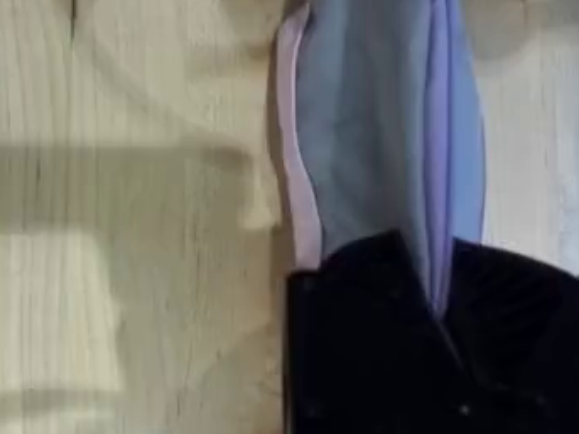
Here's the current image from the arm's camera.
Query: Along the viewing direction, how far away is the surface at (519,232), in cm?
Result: 29.7
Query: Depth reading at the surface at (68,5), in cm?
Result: 23.9
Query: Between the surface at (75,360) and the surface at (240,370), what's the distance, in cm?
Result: 6.6
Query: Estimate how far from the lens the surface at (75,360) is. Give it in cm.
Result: 23.7
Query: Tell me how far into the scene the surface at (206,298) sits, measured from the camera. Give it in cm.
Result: 25.2
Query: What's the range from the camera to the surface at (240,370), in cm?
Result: 25.6
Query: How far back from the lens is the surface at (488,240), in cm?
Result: 29.2
